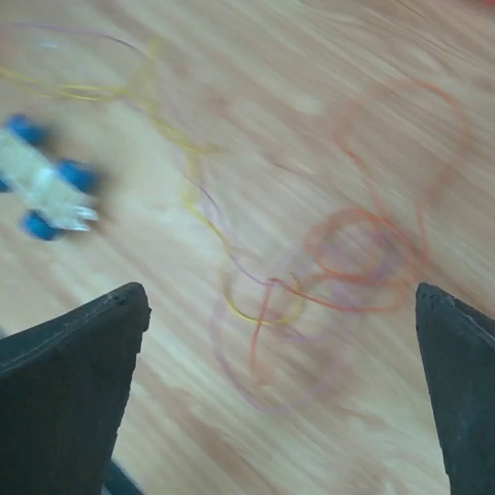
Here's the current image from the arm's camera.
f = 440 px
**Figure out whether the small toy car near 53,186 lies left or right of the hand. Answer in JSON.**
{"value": "left"}

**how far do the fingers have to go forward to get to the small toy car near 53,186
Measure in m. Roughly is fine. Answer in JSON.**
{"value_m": 0.17}

